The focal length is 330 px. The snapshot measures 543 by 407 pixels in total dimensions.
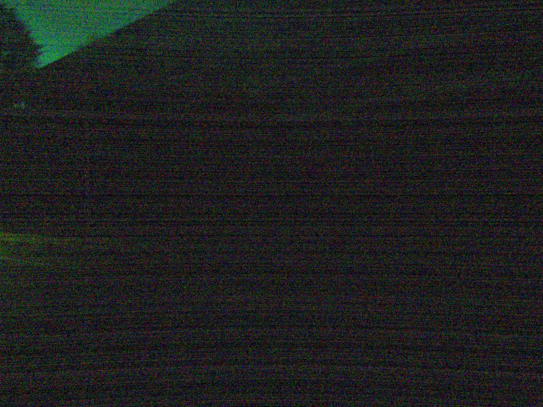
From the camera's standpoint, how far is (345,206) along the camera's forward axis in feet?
36.6

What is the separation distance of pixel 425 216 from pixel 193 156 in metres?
22.8

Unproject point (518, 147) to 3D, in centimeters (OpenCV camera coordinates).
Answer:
(970, -213, 1307)

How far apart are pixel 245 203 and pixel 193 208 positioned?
3.08m

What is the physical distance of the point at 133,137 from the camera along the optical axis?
25.4 m

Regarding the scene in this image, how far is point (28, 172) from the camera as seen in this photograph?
2176 cm

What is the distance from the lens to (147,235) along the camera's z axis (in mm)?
13847

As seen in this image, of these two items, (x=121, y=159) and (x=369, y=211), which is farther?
(x=121, y=159)

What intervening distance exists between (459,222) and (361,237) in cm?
251

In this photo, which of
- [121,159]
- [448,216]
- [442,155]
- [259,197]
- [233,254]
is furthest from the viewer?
[121,159]

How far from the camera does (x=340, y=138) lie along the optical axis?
2168cm

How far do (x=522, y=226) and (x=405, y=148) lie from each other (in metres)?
8.33

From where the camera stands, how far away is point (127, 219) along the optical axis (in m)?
15.9

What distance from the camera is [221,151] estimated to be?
27003 millimetres

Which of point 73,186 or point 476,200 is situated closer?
point 476,200

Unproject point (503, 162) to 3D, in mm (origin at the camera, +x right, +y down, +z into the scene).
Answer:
(8917, -1519, 12755)

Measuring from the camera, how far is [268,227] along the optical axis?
37.9 ft

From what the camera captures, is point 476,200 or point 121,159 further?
point 121,159

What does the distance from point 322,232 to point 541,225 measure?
538 cm

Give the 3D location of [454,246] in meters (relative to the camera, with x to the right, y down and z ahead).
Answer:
(4.44, 1.00, 8.04)

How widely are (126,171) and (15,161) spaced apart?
11.0 meters

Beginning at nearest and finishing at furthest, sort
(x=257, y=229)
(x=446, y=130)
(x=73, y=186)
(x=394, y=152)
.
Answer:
1. (x=257, y=229)
2. (x=394, y=152)
3. (x=446, y=130)
4. (x=73, y=186)

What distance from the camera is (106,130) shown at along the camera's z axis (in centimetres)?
2408
